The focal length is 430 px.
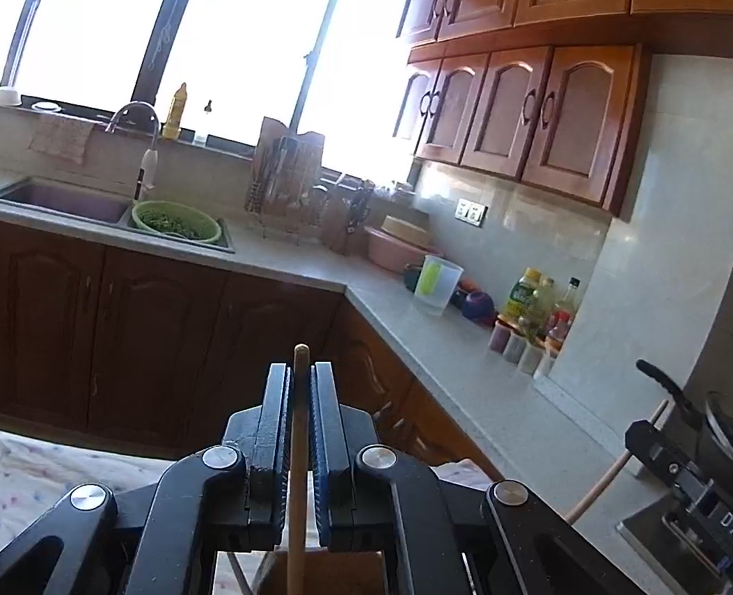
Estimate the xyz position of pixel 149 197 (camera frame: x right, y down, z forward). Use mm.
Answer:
(-785, -360, 1393)

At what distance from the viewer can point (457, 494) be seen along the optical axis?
74mm

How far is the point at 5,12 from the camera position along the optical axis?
101.7cm

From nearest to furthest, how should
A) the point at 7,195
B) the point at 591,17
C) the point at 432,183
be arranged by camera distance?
the point at 591,17, the point at 7,195, the point at 432,183

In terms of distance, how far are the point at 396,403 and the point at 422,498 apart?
0.93m

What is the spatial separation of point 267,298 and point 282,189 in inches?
17.85

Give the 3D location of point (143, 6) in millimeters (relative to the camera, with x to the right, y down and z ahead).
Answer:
(-884, -1216, 1308)

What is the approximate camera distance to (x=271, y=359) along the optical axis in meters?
1.32

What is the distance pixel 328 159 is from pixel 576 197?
48.59 inches

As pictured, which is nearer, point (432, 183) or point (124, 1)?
point (124, 1)

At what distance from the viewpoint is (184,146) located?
56.70 inches

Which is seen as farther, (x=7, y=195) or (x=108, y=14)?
(x=108, y=14)

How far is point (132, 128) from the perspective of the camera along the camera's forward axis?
1.35 meters

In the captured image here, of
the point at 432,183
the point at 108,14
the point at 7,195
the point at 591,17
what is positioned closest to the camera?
the point at 591,17

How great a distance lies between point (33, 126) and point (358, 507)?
1.78 metres

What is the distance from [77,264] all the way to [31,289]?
0.567 ft

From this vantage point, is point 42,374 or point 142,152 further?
point 142,152

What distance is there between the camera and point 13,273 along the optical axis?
0.90m

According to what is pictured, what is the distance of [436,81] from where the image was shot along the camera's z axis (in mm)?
1502

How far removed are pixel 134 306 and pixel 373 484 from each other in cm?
120.1

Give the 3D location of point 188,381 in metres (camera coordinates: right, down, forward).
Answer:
(-0.546, 0.268, 1.241)

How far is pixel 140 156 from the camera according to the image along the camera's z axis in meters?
1.38

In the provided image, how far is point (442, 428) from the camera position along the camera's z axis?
0.82 metres
